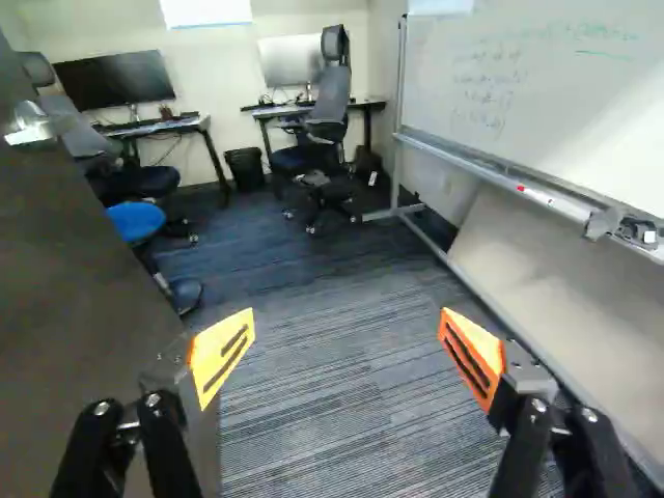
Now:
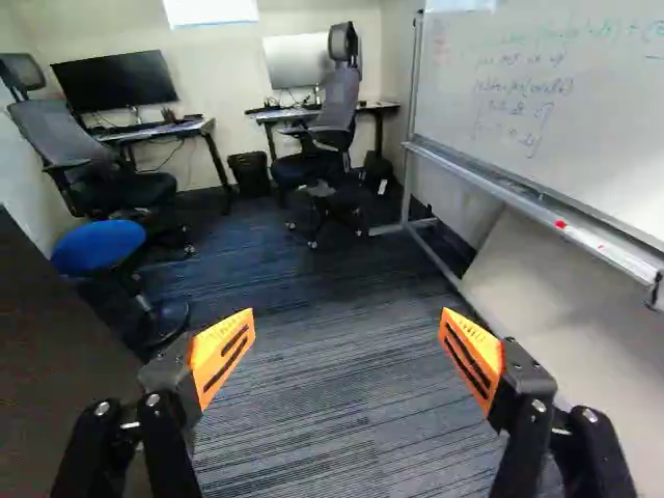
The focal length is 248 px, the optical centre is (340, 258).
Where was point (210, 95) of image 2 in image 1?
[206, 94]
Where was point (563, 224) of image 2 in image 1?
[523, 188]
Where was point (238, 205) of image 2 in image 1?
[235, 199]
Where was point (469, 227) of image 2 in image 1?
[451, 209]
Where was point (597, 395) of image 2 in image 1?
[560, 333]
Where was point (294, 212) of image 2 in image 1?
[290, 203]
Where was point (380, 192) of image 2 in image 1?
[370, 183]
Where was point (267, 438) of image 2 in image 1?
[282, 386]
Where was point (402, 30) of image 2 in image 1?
[387, 33]
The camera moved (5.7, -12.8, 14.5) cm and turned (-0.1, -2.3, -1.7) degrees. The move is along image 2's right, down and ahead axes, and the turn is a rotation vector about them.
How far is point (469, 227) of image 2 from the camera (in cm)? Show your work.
In image 1: (451, 209)
Lens distortion: small
Corrected for the turn = (451, 209) rotated by (0.1, 2.3, 1.7) degrees = (465, 211)
Disparity in y = 211 - 227 = -16 px
Pixels from centre = 211 - 258 = -47 px
Depth = (focal length × move down - pixels from centre × move ahead) / disparity = (248 × (-12.8) - (-47) × 14.5) / (-16) = (-3174.4 - (-681.5)) / (-16) = -2492.9 / (-16) = 155.8 cm
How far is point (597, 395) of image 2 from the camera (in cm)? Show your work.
In image 1: (560, 333)
Lens distortion: too large to triangulate
Depth by eye ≈ 77.0 cm
